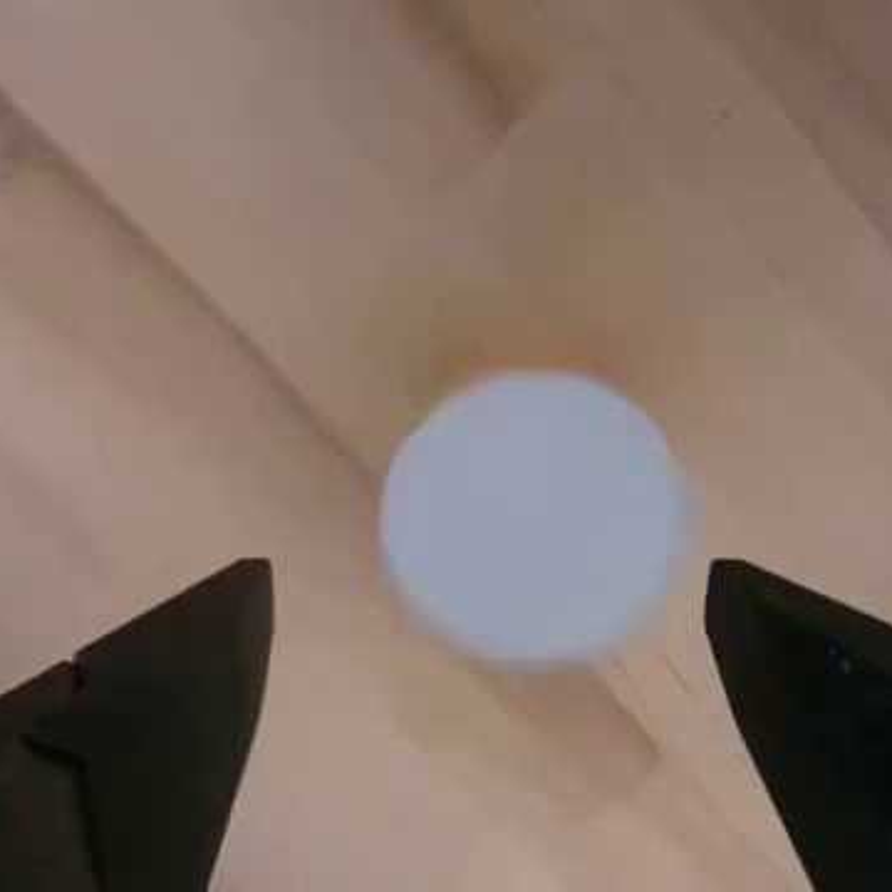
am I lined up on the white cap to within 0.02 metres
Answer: Yes.
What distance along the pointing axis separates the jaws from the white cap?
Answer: 0.007 metres.
